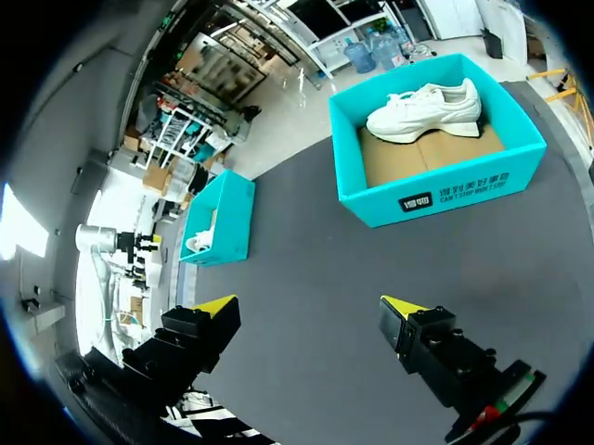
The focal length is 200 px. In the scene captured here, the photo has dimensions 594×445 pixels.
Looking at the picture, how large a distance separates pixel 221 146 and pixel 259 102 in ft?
4.286

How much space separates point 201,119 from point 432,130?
11.273ft

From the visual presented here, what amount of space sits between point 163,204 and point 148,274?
1877mm

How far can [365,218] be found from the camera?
350mm

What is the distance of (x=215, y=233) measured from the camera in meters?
0.542

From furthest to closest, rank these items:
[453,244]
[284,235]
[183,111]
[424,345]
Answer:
[183,111], [284,235], [453,244], [424,345]

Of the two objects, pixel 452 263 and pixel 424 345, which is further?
pixel 452 263

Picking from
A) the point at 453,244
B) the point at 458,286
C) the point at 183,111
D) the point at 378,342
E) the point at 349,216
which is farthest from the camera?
the point at 183,111

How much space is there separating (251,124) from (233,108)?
0.489 meters

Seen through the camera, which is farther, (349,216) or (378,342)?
(349,216)

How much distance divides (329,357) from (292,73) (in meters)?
4.172

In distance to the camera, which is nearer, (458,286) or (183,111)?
(458,286)

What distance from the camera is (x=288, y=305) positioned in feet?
1.539

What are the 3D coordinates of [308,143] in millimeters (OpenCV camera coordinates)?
(-13, -886, 1889)

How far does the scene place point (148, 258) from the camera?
5.301 ft

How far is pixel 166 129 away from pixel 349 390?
13.439 ft

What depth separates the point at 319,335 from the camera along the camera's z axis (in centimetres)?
39.2

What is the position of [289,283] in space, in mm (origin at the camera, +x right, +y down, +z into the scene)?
(-54, 141, 488)

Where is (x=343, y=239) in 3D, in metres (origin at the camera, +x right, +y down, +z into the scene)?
(0.076, 0.025, 0.430)

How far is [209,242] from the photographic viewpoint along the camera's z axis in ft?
2.146

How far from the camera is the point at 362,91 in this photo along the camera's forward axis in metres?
0.365

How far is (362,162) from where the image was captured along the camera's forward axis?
1.442ft

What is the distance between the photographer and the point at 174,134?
268.2 centimetres
